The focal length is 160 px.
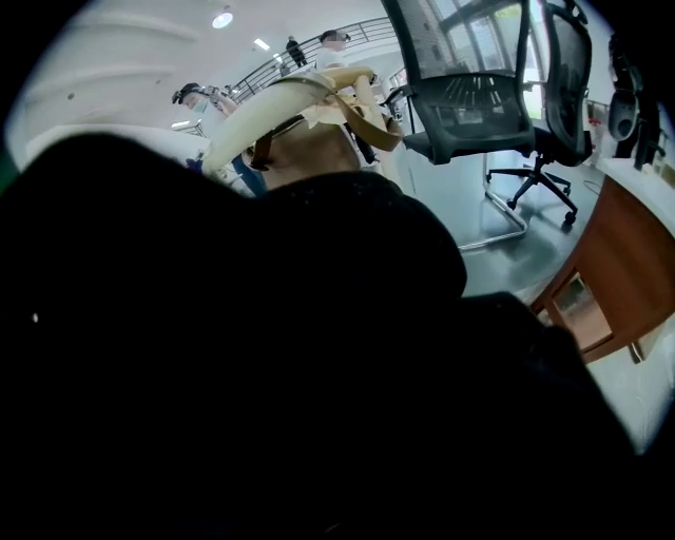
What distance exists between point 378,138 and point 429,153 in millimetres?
421

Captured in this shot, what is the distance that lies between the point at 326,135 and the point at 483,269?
2.393 ft

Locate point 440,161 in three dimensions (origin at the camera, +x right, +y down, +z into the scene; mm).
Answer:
(348, -357, 421)

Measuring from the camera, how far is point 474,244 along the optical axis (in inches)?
22.92

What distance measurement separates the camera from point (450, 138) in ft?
1.14

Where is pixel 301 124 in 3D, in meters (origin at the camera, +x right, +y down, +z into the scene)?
(-0.075, -0.298, 0.261)

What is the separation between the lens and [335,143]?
30.0 cm

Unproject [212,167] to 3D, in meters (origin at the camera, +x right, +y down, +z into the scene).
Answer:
(-0.237, -0.191, 0.225)

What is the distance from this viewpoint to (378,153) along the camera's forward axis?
237 mm

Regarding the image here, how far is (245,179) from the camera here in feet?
2.28

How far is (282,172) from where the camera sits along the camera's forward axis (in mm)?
325

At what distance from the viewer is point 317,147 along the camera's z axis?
29.6 cm

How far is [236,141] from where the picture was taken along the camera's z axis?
0.596ft

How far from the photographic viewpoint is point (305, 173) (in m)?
0.33
